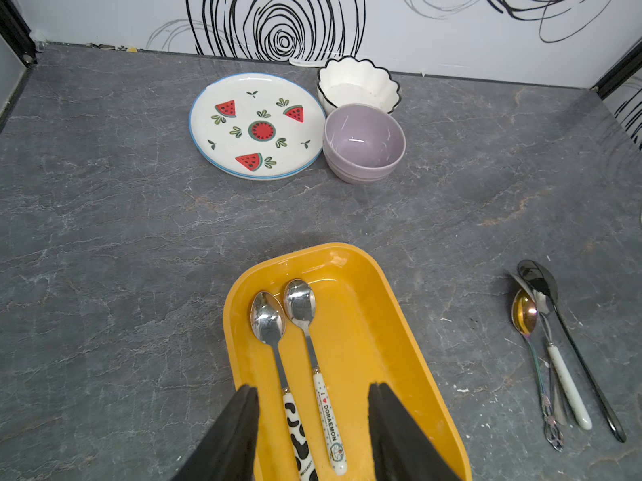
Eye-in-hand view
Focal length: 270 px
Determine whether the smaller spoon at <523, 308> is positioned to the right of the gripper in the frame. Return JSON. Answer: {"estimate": true}
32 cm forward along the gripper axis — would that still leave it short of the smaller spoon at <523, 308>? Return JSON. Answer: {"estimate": false}
